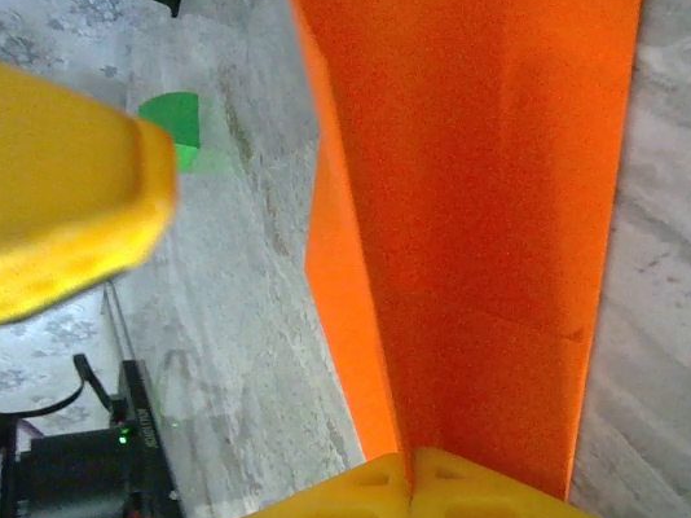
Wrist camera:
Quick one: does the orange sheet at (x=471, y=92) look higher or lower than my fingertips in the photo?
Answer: higher
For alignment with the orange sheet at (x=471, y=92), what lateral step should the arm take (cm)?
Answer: 1.1cm right
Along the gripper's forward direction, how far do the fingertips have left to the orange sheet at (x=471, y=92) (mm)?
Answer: around 31mm
